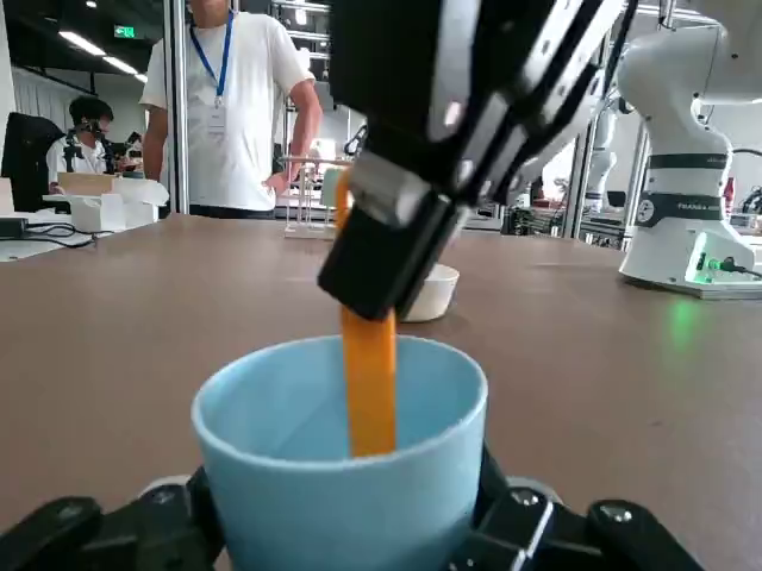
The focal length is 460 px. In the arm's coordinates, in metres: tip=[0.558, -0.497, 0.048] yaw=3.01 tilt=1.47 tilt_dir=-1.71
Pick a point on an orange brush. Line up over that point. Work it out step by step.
Orange brush: pixel (368, 381)
Spot straight below the gripper: (353, 569)
Gap right in the image ≈ 0.003 m
Gap up in the image ≈ -0.018 m (measured in the arm's xy plane; from this camera angle, the point appears above the landing spot)
Image right, in the arm's axes = (cos(yaw), sin(yaw)) = (cos(3.01), sin(3.01)) = (-0.991, 0.131)
Image up, in the arm's axes = (-sin(yaw), cos(yaw)) = (-0.131, -0.991)
Move = gap right × image right + gap up × image up = 0.003 × (-0.991, 0.131) + (-0.018) × (-0.131, -0.991) = (-0.001, 0.018) m
Goal = tip + move = (0.558, -0.497) + (-0.001, 0.018) = (0.557, -0.479) m
Distance to move = √((-0.001)² + 0.018²) = 0.018 m
Lined up to begin with (within 0.02 m)? 0.018 < 0.02, so yes
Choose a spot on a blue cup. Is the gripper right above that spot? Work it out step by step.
Blue cup: pixel (339, 476)
Spot straight below the gripper: (353, 569)
Gap right in the image ≈ 0.000 m
Gap up in the image ≈ -0.068 m (measured in the arm's xy plane; from this camera angle, the point appears above the landing spot)
Image right, in the arm's axes = (cos(yaw), sin(yaw)) = (cos(3.01), sin(3.01)) = (-0.991, 0.131)
Image up, in the arm's axes = (-sin(yaw), cos(yaw)) = (-0.131, -0.991)
Move = gap right × image right + gap up × image up = 0.000 × (-0.991, 0.131) + (-0.068) × (-0.131, -0.991) = (0.009, 0.067) m
Goal = tip + move = (0.558, -0.497) + (0.009, 0.067) = (0.567, -0.430) m
Distance to move = √(0.009² + 0.067²) = 0.068 m
Lined up (within 0.02 m)? 0.068 ≥ 0.02, so no
